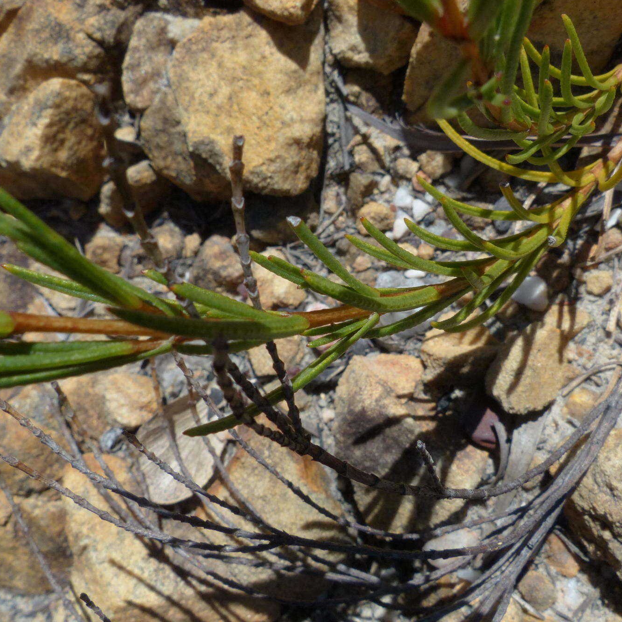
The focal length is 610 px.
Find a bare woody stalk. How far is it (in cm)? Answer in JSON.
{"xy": [251, 277], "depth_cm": 16.2}
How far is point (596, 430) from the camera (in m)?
0.229
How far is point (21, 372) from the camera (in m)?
0.128
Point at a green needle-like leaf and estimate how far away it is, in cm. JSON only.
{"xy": [35, 358], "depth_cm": 12.7}
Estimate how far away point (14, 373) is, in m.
0.128
